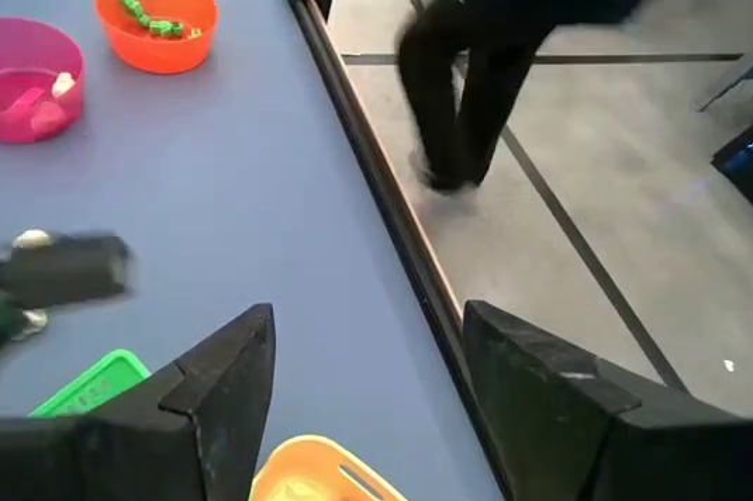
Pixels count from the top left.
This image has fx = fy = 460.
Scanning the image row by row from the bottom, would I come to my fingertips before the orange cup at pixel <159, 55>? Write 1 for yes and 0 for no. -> 1
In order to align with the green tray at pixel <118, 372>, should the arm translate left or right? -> left
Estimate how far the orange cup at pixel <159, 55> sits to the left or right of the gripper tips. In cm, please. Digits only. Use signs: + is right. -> -17.1
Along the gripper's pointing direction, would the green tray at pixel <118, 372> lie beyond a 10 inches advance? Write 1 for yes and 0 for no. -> 0
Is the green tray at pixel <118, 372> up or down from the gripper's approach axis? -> down
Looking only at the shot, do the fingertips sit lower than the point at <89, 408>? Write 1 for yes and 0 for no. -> 0
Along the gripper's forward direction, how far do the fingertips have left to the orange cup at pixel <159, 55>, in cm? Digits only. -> 38.5
